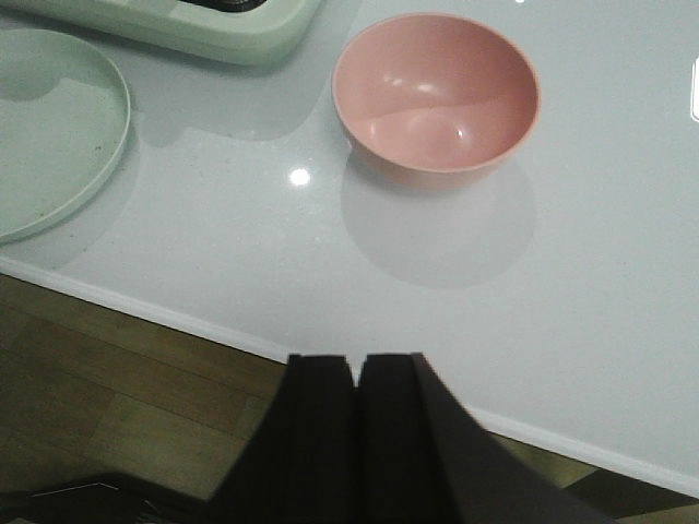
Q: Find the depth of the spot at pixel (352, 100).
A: around 36.3 centimetres
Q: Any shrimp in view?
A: no
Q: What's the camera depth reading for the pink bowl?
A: around 39.2 centimetres
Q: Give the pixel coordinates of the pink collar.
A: no pink collar in this image
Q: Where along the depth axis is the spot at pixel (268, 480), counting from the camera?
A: around 7.5 centimetres
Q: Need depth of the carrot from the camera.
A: not in the image
